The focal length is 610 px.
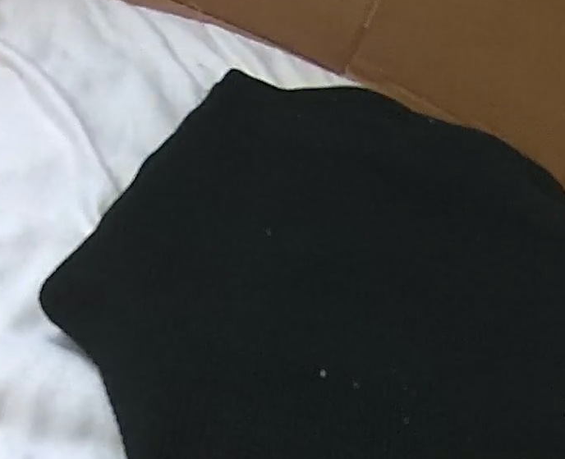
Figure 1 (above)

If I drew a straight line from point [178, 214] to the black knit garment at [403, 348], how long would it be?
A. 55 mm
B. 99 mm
B. 99 mm
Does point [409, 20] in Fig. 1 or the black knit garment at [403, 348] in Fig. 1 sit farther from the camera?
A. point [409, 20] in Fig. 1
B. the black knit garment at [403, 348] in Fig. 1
A. point [409, 20] in Fig. 1
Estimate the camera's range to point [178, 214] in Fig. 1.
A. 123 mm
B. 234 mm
B. 234 mm
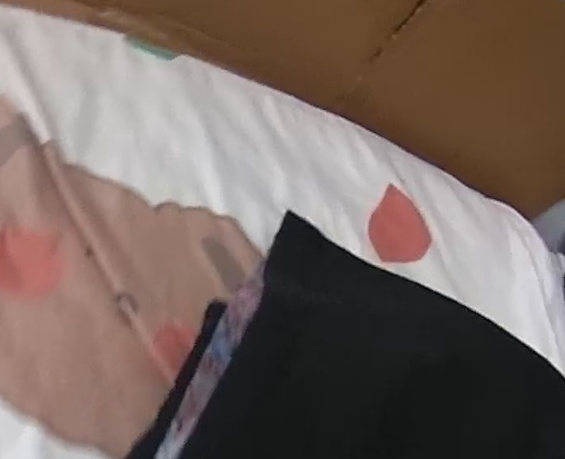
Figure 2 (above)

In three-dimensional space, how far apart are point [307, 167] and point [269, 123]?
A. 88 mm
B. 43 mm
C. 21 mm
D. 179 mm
B. 43 mm
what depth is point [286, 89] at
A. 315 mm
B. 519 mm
B. 519 mm
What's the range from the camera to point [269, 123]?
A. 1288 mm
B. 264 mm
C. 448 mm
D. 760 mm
C. 448 mm
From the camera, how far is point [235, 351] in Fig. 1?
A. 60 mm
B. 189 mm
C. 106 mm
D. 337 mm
B. 189 mm
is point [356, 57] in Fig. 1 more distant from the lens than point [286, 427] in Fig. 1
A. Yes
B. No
A. Yes
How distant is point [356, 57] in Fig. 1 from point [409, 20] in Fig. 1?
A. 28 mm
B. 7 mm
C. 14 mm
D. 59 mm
D. 59 mm
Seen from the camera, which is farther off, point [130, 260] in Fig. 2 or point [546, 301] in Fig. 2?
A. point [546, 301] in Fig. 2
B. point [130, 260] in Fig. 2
A. point [546, 301] in Fig. 2
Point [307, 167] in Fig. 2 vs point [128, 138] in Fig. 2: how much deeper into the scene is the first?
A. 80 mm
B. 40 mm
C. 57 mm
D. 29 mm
A. 80 mm
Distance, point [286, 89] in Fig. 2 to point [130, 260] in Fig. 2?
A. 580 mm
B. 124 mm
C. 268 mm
C. 268 mm
